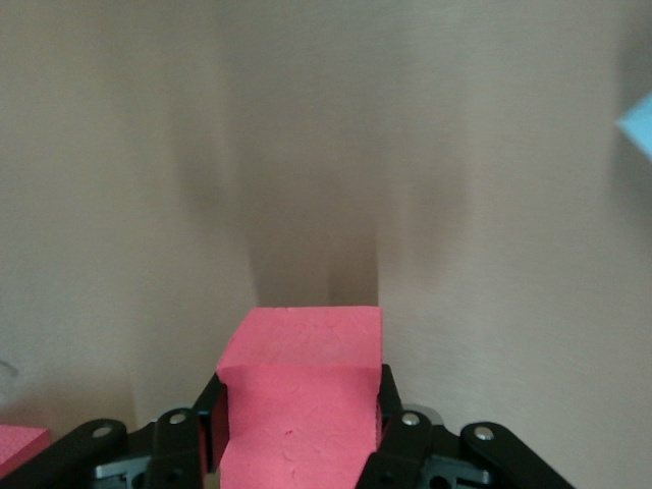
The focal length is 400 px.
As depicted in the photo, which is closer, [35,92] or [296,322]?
[296,322]

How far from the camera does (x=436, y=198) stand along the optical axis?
0.189m

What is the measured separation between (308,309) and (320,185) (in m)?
0.062

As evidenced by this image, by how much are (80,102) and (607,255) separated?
11.02 inches

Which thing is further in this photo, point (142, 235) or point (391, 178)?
point (142, 235)

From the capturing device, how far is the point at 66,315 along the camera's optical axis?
0.245m

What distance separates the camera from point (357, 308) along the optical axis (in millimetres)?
183

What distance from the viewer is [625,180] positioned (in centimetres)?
17.3

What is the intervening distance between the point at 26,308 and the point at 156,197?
12.2cm

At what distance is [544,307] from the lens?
190 mm

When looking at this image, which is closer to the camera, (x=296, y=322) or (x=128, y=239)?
(x=296, y=322)

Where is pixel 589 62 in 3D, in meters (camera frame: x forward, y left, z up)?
(0.168, -0.111, 0.080)

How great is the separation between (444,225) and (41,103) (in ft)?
0.757

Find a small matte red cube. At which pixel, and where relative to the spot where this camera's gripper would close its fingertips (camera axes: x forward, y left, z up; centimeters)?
(301, 383), offset (-2.4, 0.0, 1.4)

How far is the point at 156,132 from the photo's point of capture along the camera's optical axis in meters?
0.210

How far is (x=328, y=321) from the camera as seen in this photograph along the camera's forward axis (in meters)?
0.171

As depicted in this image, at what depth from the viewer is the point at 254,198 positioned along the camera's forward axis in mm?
207

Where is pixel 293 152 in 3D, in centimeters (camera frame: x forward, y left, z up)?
(19.8, 1.8, 4.8)
